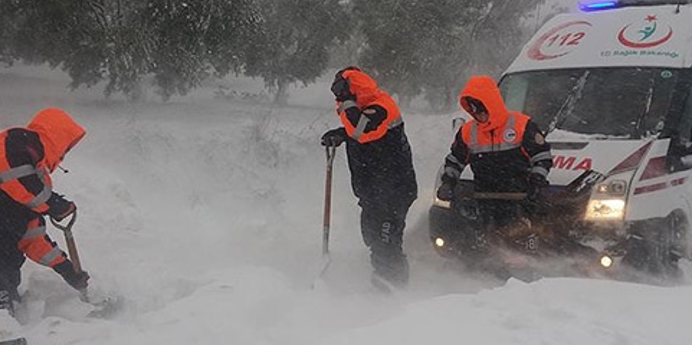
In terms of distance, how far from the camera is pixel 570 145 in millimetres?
6090

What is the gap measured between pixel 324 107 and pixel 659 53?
43.2ft

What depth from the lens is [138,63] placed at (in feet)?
38.6

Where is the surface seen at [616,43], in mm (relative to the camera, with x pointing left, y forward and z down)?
(-2646, 6794, -1259)

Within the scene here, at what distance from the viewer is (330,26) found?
62.5 feet

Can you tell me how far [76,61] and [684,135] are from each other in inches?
384

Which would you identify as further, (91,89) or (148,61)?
(91,89)

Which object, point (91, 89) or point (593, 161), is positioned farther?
point (91, 89)

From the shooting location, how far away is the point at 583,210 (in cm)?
562

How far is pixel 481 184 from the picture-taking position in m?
6.16

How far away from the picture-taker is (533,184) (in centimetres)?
569

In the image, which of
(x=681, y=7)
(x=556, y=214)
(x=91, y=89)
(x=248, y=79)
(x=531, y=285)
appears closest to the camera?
(x=531, y=285)

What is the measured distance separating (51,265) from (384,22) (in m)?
13.8

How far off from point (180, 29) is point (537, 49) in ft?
21.6

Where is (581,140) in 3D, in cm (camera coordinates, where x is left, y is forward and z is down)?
(-208, 613, -28)

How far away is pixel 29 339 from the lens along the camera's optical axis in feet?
14.3

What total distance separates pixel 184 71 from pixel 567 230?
8.32 m

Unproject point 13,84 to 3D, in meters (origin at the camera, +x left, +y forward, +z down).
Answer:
(6.81, 14.75, -1.82)

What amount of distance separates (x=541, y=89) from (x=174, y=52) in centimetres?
707

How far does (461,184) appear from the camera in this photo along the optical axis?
20.7 feet

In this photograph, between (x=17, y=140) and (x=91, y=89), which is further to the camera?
(x=91, y=89)

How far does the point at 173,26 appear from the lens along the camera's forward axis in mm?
11772

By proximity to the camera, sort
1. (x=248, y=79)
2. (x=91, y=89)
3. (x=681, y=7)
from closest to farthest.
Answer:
(x=681, y=7)
(x=91, y=89)
(x=248, y=79)
